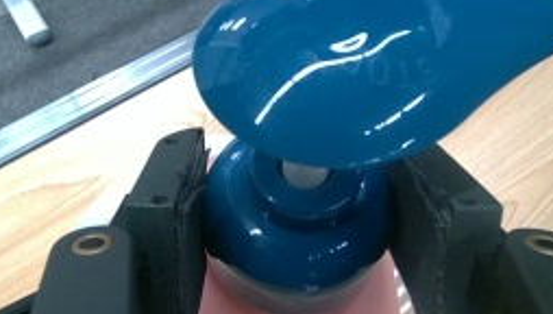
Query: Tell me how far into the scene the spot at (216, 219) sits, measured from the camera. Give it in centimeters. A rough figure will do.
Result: 9 centimeters or so.
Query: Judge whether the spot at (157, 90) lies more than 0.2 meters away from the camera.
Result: Yes
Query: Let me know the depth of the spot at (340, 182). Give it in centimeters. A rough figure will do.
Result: The spot at (340, 182) sits about 9 centimeters away.
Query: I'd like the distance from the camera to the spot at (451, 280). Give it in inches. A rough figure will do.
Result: Maybe 3 inches.
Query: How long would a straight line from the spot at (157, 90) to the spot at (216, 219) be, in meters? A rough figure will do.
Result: Close to 0.27 meters.
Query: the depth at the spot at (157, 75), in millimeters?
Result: Roughly 1218 millimeters from the viewpoint.
